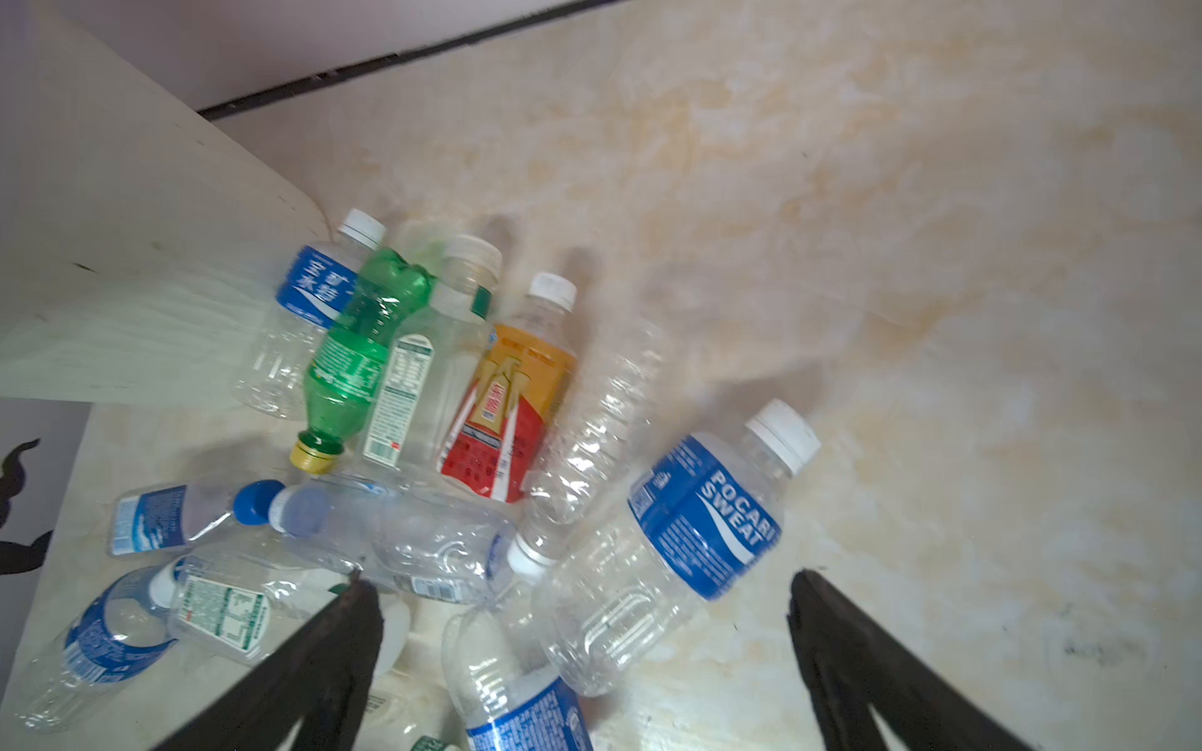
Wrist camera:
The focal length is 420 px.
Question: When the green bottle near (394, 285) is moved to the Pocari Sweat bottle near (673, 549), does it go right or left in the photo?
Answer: right

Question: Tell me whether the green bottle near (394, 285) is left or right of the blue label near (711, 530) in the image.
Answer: left

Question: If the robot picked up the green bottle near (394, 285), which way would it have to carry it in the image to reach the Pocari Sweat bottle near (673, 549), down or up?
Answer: down

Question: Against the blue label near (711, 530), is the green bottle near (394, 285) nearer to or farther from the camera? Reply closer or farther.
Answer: farther

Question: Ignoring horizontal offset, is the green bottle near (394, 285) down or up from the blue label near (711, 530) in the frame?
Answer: up

